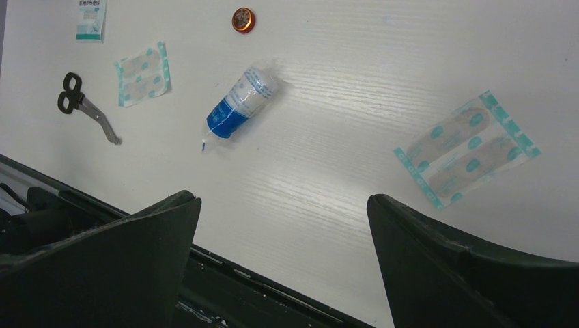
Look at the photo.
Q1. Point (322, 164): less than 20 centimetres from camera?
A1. no

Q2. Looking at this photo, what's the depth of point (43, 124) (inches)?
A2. 18.5

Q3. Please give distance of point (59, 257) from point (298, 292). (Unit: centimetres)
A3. 28.2

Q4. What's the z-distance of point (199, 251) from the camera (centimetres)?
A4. 36.0

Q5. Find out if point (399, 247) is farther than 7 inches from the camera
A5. no

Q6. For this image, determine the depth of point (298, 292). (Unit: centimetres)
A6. 31.2

